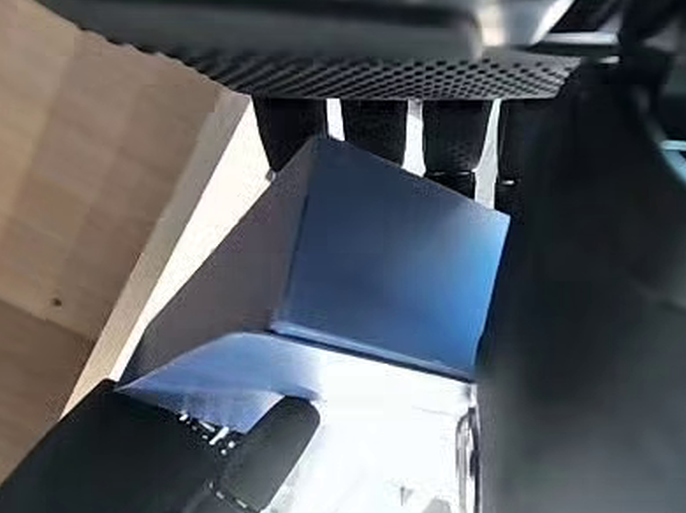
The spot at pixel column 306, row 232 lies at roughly 8.7 cm from the camera.
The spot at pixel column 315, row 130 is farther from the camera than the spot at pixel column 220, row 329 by 2.1 cm.
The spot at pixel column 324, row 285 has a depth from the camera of 8.6 cm.
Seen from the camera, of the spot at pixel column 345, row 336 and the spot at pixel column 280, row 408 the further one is the spot at pixel column 280, row 408.
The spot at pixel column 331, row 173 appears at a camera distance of 9.3 cm.
